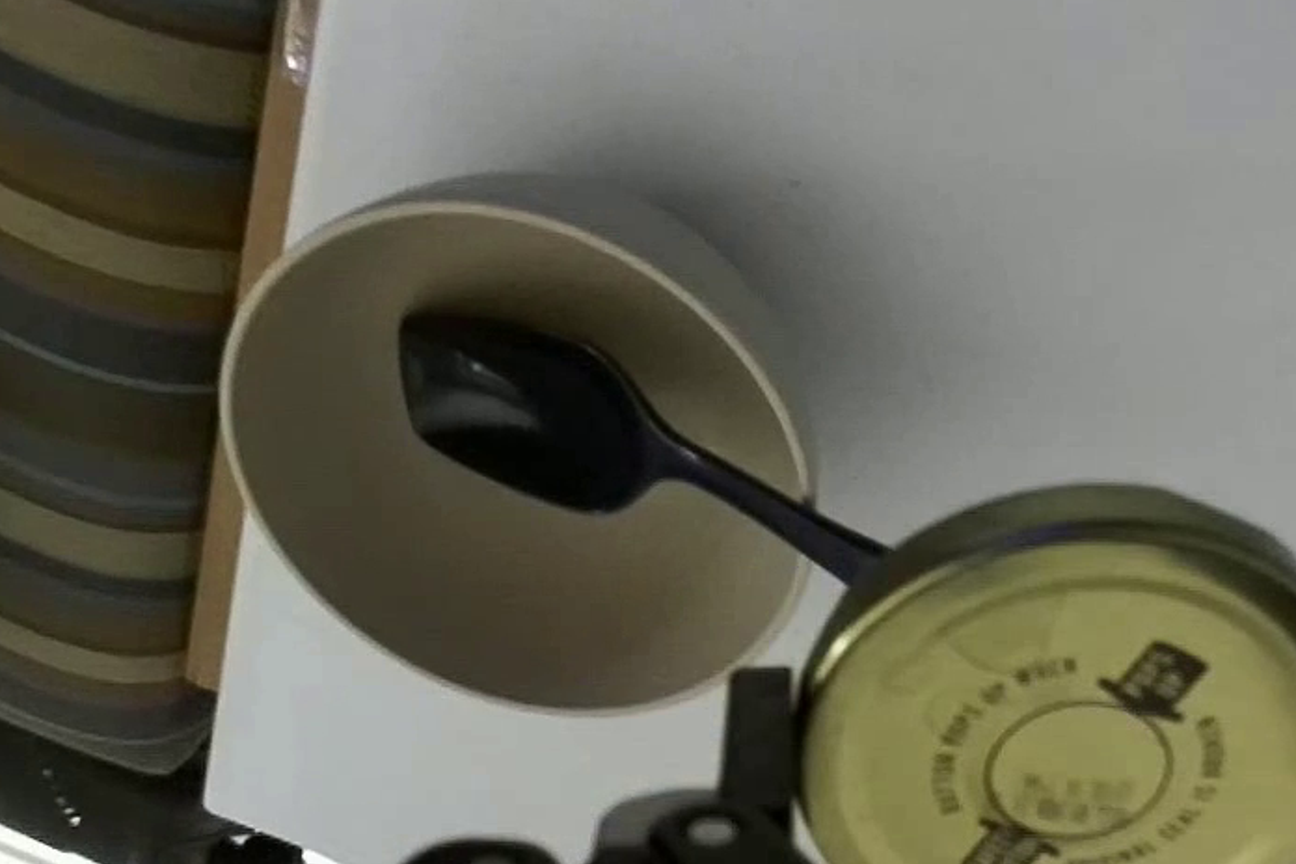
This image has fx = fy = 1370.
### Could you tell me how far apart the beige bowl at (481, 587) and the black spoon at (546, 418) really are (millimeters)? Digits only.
60

